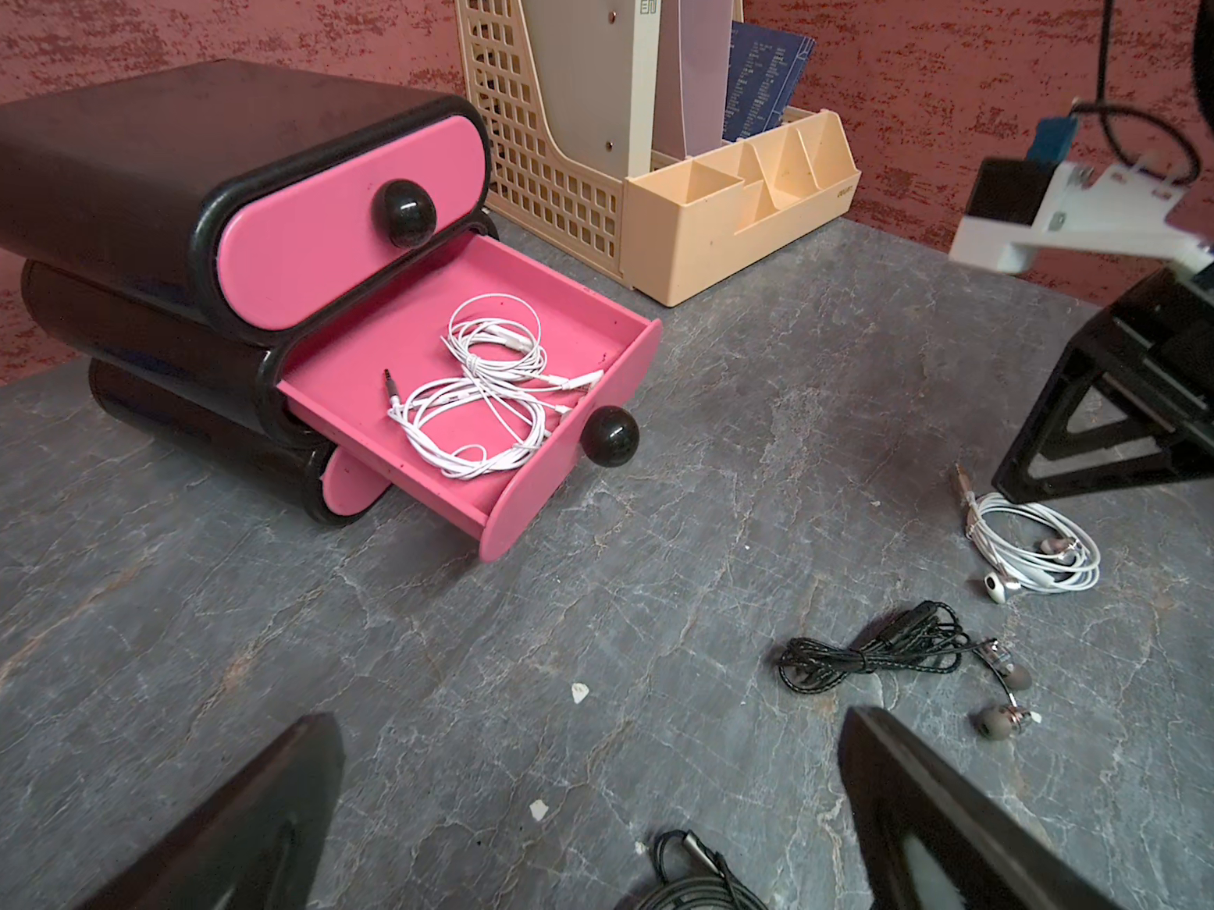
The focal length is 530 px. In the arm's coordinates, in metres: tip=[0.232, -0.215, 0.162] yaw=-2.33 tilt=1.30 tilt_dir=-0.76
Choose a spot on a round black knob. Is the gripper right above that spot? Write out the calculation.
Round black knob: pixel (402, 202)
Spot straight below the gripper: (586, 903)
Offset right in the image ≈ -0.090 m
Offset up in the image ≈ 0.221 m
Image right, in the arm's axes = (cos(yaw), sin(yaw)) = (cos(-2.33), sin(-2.33)) = (-0.688, -0.725)
Image up, in the arm's axes = (-sin(yaw), cos(yaw)) = (0.725, -0.688)
Move = offset right · image right + offset up · image up = -0.090 · (-0.688, -0.725) + 0.221 · (0.725, -0.688) = (0.222, -0.087) m
Target = tip + move = (0.232, -0.215) + (0.222, -0.087) = (0.454, -0.302) m
Distance to move = √(0.222² + (-0.087)²) = 0.238 m
Lined up (within 0.02 m)? 0.238 ≥ 0.02, so no
